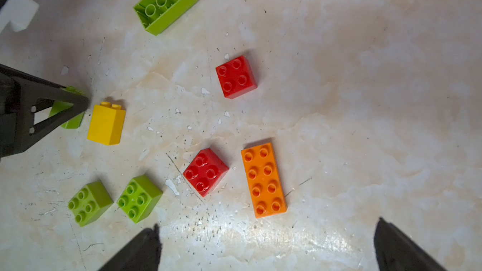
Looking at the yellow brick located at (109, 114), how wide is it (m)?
0.035 metres
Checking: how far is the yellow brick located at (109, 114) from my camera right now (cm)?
27.5 centimetres
